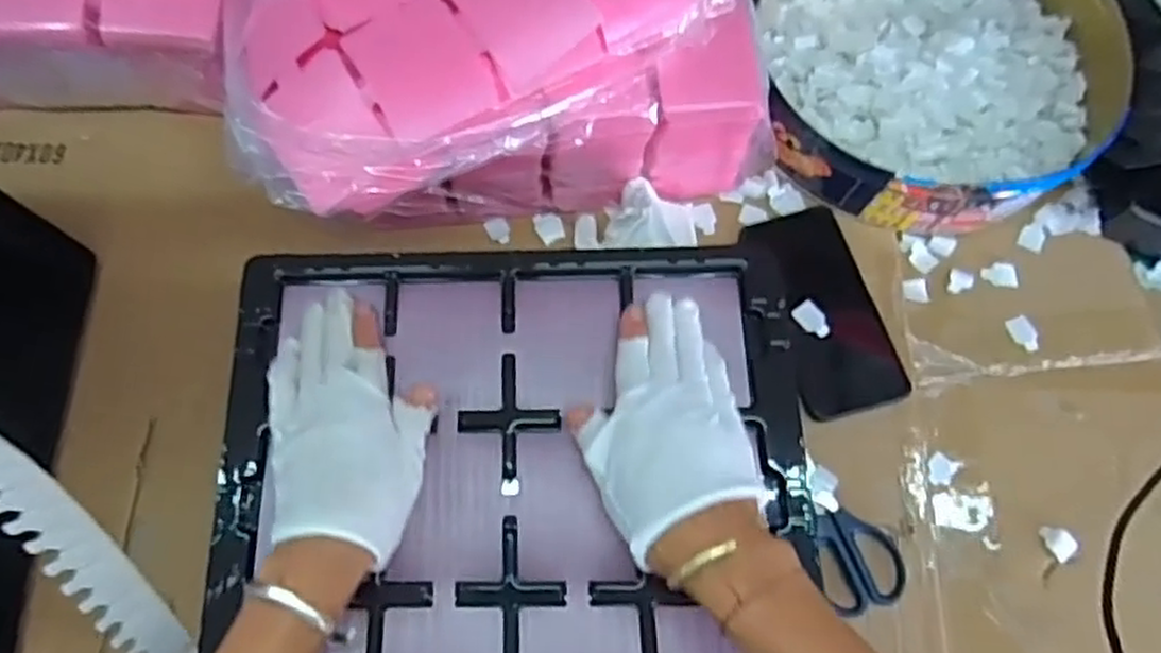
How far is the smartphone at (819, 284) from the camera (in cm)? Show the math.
Edges: (788, 214), (864, 411)
Physical size parallel to the image plane: about 17.1 cm
Size in pixels = sqrt((864 - 788)^2 + (411 - 214)^2) = 211 px
Focal length: about 790 px
Distance = focal length * physical size / size in pixels = 790 * 17.1 / 211 = 64.0 cm
